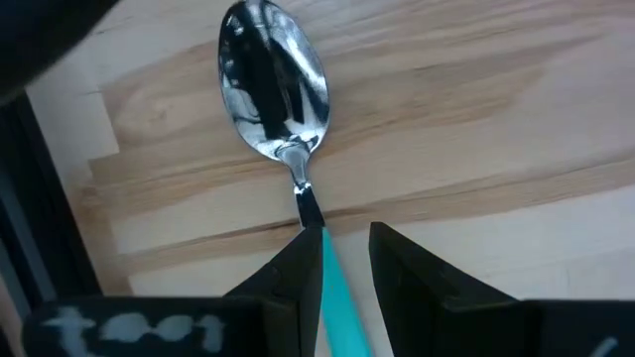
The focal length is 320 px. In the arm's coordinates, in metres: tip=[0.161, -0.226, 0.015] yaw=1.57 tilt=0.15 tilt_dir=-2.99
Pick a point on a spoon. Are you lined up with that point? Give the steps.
Spoon: at (280, 109)
Where the gripper would land: (344, 209)
Gap right in the image ≈ -0.026 m
Gap up in the image ≈ 0.044 m
Image right, in the arm's axes = (cos(yaw), sin(yaw)) = (cos(1.57), sin(1.57)) = (0.001, 1.000)
Image up, in the arm's axes = (-sin(yaw), cos(yaw)) = (-1.000, 0.001)
Move = gap right · image right + gap up · image up = -0.026 · (0.001, 1.000) + 0.044 · (-1.000, 0.001) = (-0.044, -0.026) m
Target = tip + move = (0.161, -0.226) + (-0.044, -0.026) = (0.117, -0.252) m
Distance to move = √((-0.044)² + (-0.026)²) = 0.051 m
Lined up (within 0.02 m)? 0.051 ≥ 0.02, so no
